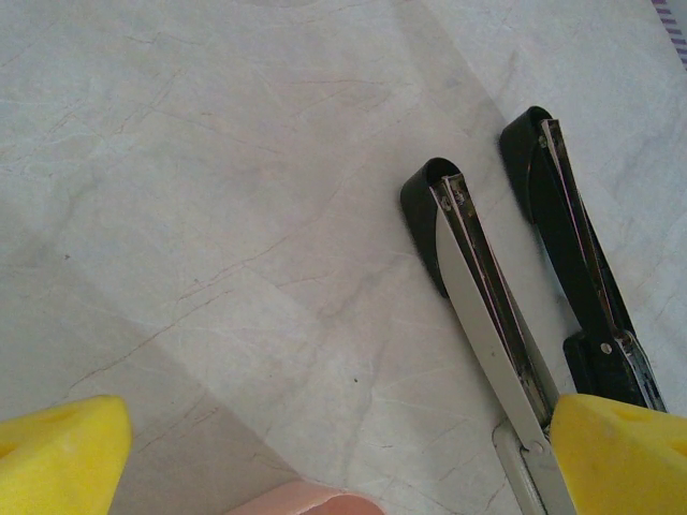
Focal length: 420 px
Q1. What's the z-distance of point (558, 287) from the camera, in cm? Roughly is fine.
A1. 26cm

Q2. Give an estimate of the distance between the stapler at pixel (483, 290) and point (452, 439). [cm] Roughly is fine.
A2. 7cm

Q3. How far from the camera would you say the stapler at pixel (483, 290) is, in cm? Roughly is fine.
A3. 20cm

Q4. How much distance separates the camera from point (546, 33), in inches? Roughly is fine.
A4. 13in

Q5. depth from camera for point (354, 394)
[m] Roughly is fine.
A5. 0.19m

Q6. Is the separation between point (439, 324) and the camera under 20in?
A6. yep

